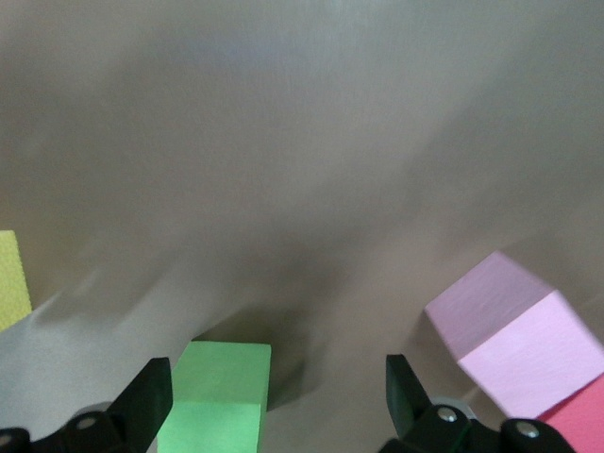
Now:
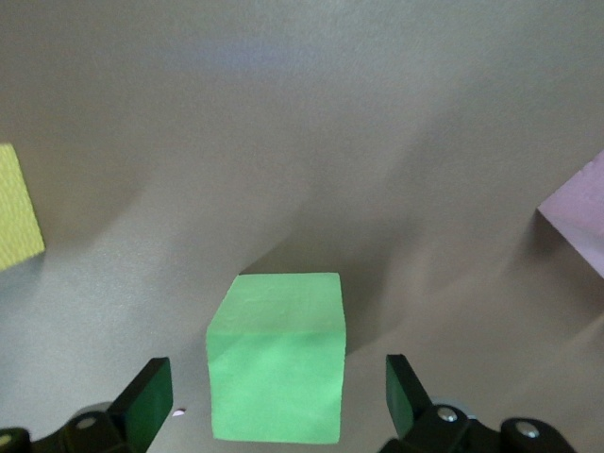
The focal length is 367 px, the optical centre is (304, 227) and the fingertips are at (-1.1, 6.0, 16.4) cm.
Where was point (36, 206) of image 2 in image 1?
[28, 276]
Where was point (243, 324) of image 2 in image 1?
[186, 391]
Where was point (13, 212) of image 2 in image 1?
[9, 286]
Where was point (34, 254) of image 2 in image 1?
[23, 317]
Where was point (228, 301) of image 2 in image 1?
[178, 369]
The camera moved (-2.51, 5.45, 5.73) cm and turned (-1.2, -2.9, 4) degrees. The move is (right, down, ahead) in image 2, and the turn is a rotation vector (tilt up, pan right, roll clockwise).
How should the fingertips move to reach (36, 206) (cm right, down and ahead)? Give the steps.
Match in image 1: (28, 276)
Lens distortion: small
Corrected for the turn = (28, 276) rotated by (1.2, 2.9, -4) degrees = (60, 284)
Disparity in y = 284 − 206 = 78 px
Pixels from centre = 284 − 227 = 57 px
Depth = (focal length × move down − pixels from centre × move ahead) ÷ disparity = (367 × 5.45 − 57 × 5.73) ÷ 78 = (2000.15 − 326.61) ÷ 78 = 1673.54 ÷ 78 = 21.5 cm
Right of the camera ≈ -16.0 cm
Down from the camera ≈ -1.3 cm
Offset = (right, down, depth) − fingertips = (-16.0, -1.3, 21.5) − (-1.1, 6.0, 16.4) = (-14.9, -7.3, 5.1) cm
Between the fingers? no
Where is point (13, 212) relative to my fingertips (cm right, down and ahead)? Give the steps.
Match in image 1: (9, 286)
Lens distortion: small
Corrected for the turn = (9, 286) rotated by (1.2, 2.9, -4) degrees = (44, 295)
Disparity in y = 295 − 212 = 83 px
Pixels from centre = 295 − 227 = 68 px
Depth = (focal length × move down − pixels from centre × move ahead) ÷ disparity = (367 × 5.45 − 68 × 5.73) ÷ 83 = (2000.15 − 389.64) ÷ 83 = 1610.51 ÷ 83 = 19.4 cm
Right of the camera ≈ -15.6 cm
Down from the camera ≈ -0.8 cm
Offset = (right, down, depth) − fingertips = (-15.6, -0.8, 19.4) − (-1.1, 6.0, 16.4) = (-14.5, -6.8, 3.0) cm
Between the fingers? no
